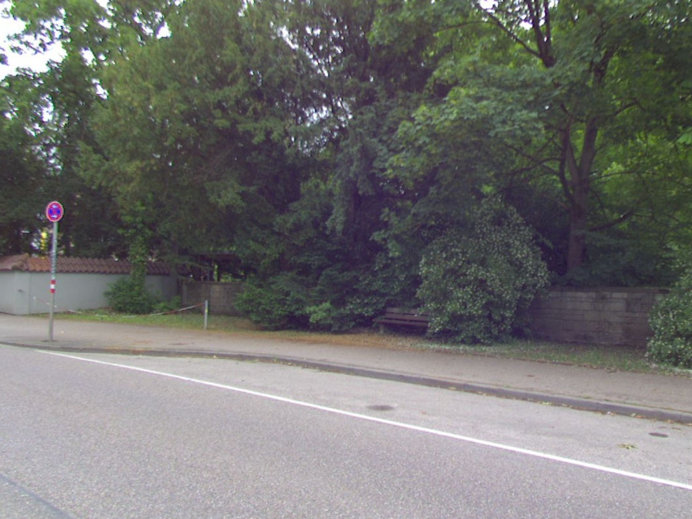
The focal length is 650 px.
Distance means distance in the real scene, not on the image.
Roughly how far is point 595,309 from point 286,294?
25.2 feet

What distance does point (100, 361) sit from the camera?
39.1ft

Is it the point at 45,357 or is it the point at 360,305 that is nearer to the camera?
the point at 45,357

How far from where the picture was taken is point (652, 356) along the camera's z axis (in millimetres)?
11529

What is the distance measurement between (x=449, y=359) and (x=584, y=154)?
899 cm

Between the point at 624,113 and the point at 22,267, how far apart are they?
1949 cm

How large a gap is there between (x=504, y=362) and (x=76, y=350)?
8.40 meters

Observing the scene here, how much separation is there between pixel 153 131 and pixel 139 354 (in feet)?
20.1

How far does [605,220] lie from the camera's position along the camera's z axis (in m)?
16.9

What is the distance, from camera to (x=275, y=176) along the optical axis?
17.5 meters

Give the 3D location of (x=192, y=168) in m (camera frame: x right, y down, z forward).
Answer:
(-3.96, -2.32, 17.18)

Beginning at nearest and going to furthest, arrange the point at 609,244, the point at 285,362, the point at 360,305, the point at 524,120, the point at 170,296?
the point at 524,120 → the point at 285,362 → the point at 609,244 → the point at 360,305 → the point at 170,296

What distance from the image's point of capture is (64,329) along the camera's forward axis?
18.6 metres

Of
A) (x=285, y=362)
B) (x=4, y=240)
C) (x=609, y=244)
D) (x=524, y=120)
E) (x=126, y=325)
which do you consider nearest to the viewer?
(x=524, y=120)

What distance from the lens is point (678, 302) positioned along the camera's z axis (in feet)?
36.0

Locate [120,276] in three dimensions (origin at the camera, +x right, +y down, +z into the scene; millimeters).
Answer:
(-8471, 624, 25351)

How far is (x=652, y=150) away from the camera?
58.9 feet

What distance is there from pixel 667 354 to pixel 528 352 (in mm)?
2831

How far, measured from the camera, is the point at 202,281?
31687 millimetres

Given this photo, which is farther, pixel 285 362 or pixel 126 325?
pixel 126 325

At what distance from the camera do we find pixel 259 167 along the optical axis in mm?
17157

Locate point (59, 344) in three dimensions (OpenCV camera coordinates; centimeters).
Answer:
(-608, 176, 1442)

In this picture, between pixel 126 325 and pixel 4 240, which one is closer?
pixel 126 325
